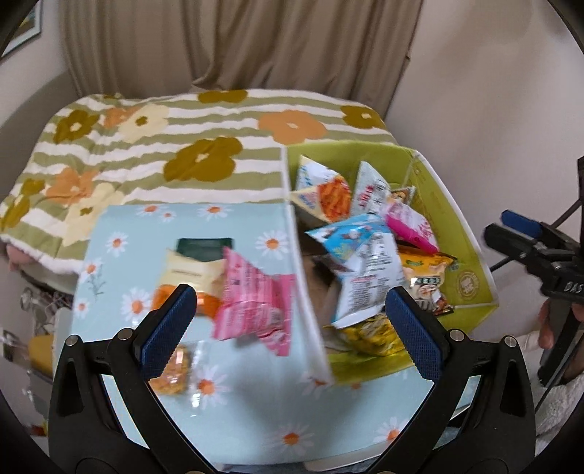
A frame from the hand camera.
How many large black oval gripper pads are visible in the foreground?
There are two large black oval gripper pads in the foreground.
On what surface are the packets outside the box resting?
They are resting on a light blue cloth with a daisy pattern.
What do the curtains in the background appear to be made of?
Woven fabric
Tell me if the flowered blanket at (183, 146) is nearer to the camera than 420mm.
nope
